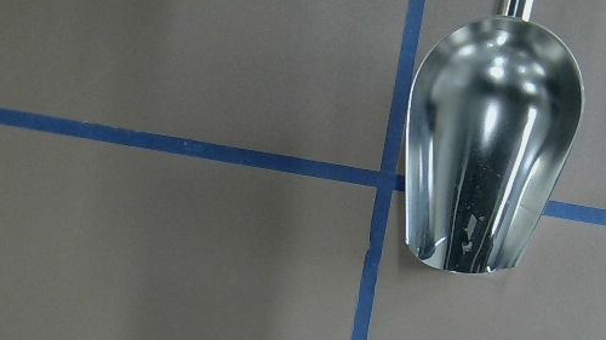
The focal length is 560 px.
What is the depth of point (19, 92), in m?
0.342
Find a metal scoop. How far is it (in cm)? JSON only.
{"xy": [492, 149], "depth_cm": 31.8}
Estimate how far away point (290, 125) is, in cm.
34.7
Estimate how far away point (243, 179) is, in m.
0.347
